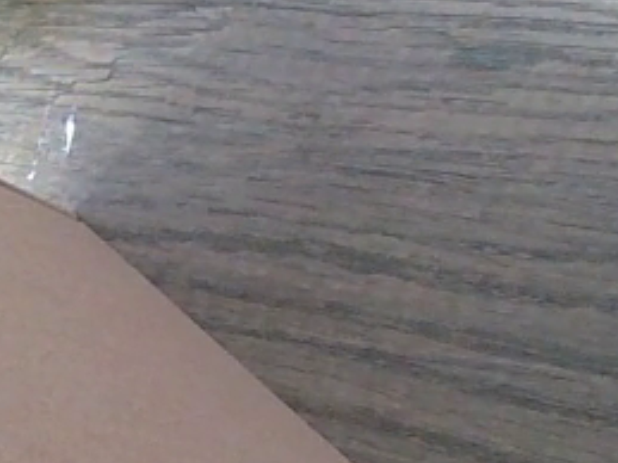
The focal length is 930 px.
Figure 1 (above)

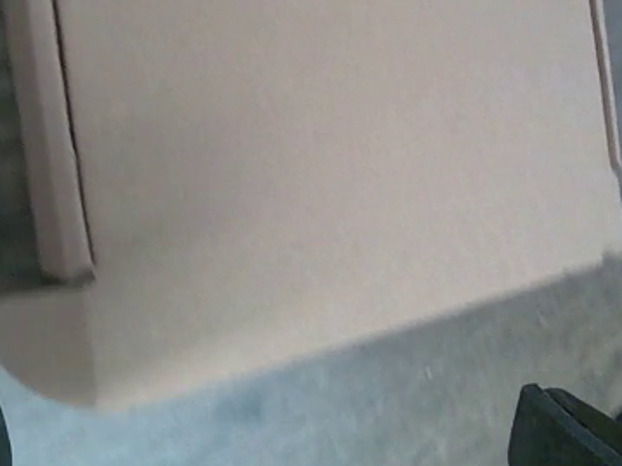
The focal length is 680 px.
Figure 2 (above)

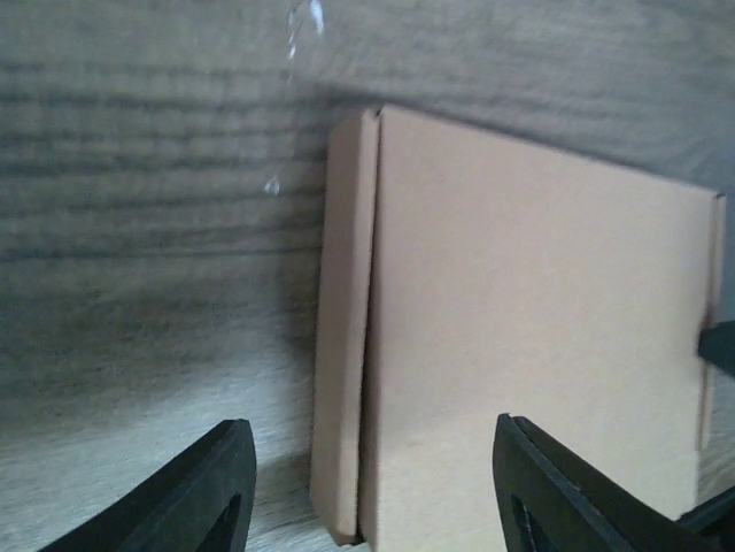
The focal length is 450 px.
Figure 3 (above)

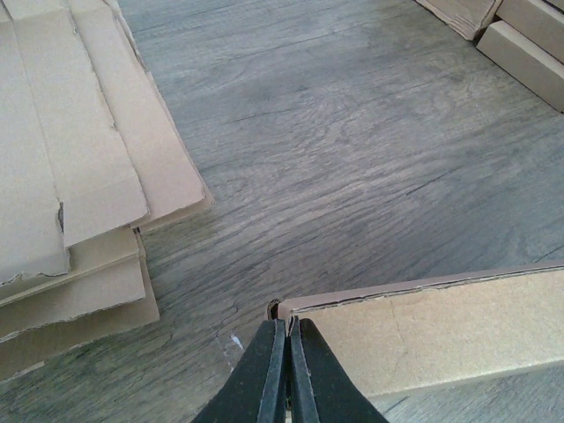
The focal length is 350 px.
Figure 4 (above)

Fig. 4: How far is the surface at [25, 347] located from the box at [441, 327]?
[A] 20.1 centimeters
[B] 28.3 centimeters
A

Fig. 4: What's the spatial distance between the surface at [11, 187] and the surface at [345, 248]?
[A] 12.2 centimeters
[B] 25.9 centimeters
B

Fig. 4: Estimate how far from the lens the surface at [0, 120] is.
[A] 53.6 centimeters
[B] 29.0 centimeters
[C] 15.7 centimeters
B

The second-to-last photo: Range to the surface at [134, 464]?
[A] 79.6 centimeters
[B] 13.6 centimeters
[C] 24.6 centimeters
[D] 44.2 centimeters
B

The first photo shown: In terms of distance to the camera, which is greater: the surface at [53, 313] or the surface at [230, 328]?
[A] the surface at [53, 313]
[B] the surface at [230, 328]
B

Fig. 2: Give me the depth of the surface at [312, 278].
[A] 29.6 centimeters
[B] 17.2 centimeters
B

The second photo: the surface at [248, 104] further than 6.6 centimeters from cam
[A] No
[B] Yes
B

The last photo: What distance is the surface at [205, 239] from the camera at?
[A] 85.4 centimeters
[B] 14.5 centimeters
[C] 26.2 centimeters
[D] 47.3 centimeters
C

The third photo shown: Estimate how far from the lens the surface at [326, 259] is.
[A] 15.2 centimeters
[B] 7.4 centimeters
A

